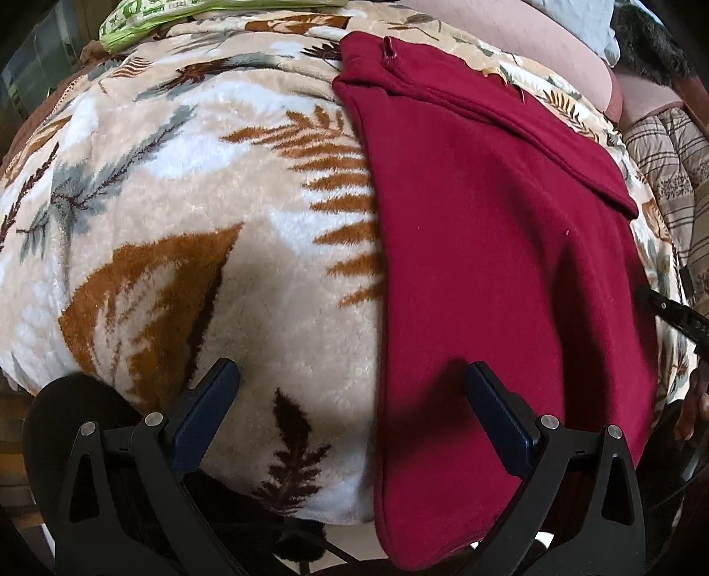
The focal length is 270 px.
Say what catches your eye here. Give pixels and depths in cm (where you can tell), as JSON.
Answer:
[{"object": "pink cushion", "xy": [522, 49]}, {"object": "dark red garment", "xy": [501, 266], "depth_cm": 12.9}, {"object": "striped quilt", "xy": [669, 167]}, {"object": "leaf-patterned fleece blanket", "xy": [200, 212], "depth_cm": 12.6}]

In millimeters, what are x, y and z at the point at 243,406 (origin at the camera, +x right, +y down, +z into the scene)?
(-49, 52, 109)

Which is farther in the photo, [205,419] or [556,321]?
[556,321]

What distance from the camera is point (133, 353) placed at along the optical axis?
102 mm

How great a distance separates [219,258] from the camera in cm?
12.1

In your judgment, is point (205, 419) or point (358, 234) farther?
point (358, 234)

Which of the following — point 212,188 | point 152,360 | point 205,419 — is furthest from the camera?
point 212,188

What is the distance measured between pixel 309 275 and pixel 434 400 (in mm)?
80

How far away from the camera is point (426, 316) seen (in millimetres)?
119

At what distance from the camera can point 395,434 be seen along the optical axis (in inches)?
4.12

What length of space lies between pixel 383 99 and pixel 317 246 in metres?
0.137

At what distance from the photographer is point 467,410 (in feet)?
0.353

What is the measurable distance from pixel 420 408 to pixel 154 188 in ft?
0.613

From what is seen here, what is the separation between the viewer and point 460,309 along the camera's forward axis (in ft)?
0.397

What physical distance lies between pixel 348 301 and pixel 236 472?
0.352 feet

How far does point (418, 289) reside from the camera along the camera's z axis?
123mm

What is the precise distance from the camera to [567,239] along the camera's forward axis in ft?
0.389

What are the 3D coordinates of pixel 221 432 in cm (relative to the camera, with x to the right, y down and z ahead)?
(-6.2, 6.7, 10.7)
